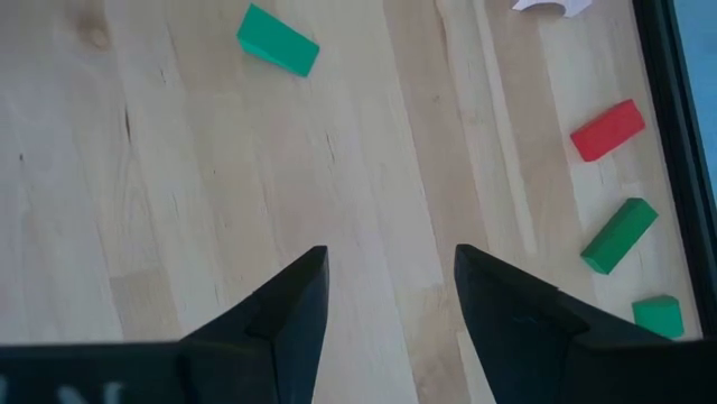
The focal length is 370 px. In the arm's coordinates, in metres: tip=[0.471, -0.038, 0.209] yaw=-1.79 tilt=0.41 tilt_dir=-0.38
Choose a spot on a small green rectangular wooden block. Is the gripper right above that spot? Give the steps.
Small green rectangular wooden block: pixel (658, 315)
Spot straight below the gripper: (352, 232)
Gap right in the picture: about 0.289 m
Gap up in the picture: about -0.079 m
Picture right, in the arm's axes = (cos(yaw), sin(yaw)) = (cos(-1.79), sin(-1.79)) = (-0.217, -0.976)
Picture up, in the arm's axes = (-sin(yaw), cos(yaw)) = (0.976, -0.217)
Move = gap right * picture right + gap up * picture up = 0.289 * (-0.217, -0.976) + (-0.079) * (0.976, -0.217) = (-0.140, -0.265) m
Goal = tip + move = (0.471, -0.038) + (-0.140, -0.265) = (0.331, -0.303) m
Length of the move = sqrt((-0.140)^2 + (-0.265)^2) = 0.300 m
Lined up (within 0.02 m)? 0.300 >= 0.02, so no
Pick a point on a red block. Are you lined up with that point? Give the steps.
Red block: pixel (598, 138)
Spot straight below the gripper: (352, 232)
Gap right in the picture: about 0.226 m
Gap up in the picture: about 0.086 m
Picture right, in the arm's axes = (cos(yaw), sin(yaw)) = (cos(-1.79), sin(-1.79)) = (-0.217, -0.976)
Picture up, in the arm's axes = (-sin(yaw), cos(yaw)) = (0.976, -0.217)
Move = gap right * picture right + gap up * picture up = 0.226 * (-0.217, -0.976) + 0.086 * (0.976, -0.217) = (0.035, -0.239) m
Goal = tip + move = (0.471, -0.038) + (0.035, -0.239) = (0.506, -0.277) m
Length of the move = sqrt(0.035^2 + (-0.239)^2) = 0.242 m
Lined up (within 0.02 m)? 0.242 >= 0.02, so no
